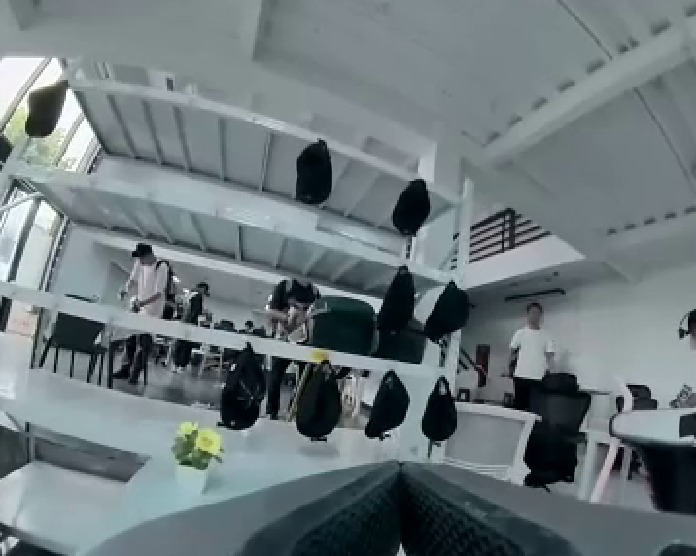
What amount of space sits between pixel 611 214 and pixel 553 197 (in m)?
0.79

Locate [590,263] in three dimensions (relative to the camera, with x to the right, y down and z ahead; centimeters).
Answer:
(327.1, -30.7, 324.6)

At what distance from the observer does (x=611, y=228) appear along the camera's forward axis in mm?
2680

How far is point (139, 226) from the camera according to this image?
1.32 meters

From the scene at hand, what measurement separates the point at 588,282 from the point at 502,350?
6.430 ft

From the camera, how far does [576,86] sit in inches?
56.70

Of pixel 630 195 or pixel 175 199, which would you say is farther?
pixel 630 195

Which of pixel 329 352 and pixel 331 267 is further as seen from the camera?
pixel 331 267

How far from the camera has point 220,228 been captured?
1.20m

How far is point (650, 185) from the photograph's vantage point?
6.178 ft

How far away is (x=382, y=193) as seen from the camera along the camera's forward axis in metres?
1.51

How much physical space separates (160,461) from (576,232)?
3.80m

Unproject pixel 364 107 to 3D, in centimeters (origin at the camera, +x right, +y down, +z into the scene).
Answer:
(8.9, -118.9, 195.1)

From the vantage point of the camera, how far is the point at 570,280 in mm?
4054

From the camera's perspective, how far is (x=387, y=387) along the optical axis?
988 mm

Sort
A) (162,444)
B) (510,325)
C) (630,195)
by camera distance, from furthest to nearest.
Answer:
(510,325)
(630,195)
(162,444)

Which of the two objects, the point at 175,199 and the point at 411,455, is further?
the point at 411,455

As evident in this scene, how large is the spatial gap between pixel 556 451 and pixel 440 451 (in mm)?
1299

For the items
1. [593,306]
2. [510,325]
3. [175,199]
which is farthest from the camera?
[510,325]

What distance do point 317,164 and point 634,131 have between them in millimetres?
2379

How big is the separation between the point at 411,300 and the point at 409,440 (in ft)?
2.76

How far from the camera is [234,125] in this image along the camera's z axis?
1186mm

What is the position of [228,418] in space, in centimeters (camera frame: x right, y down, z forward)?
(-38.4, 42.5, 82.9)
